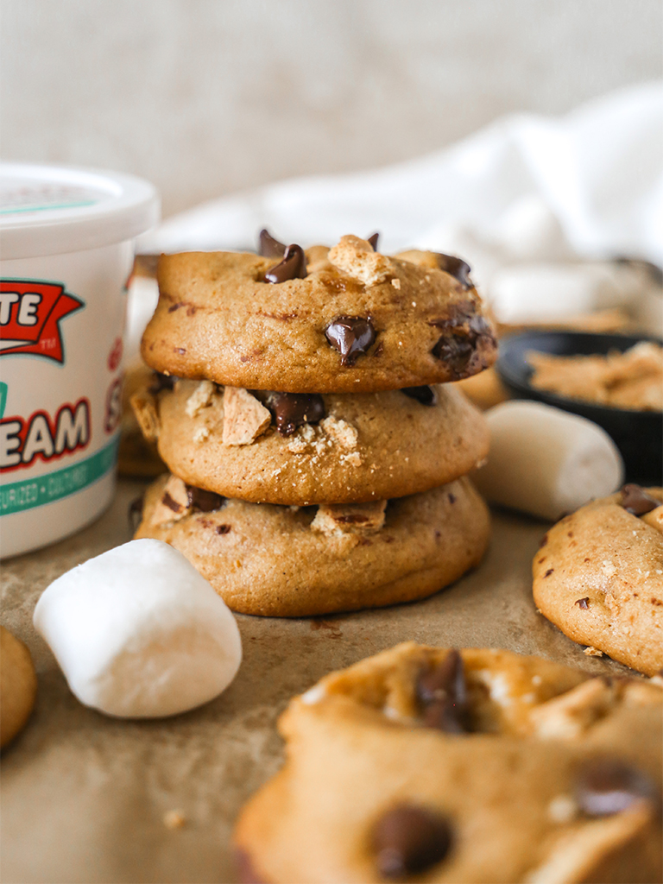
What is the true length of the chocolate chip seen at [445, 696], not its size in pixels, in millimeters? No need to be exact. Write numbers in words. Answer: twelve millimetres
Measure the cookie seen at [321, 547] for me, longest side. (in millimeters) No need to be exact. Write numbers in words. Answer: sixty-five millimetres
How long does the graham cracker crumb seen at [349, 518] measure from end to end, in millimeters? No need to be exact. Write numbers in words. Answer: fourteen millimetres
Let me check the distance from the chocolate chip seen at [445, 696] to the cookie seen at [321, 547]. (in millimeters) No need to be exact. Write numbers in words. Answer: fifty-three millimetres
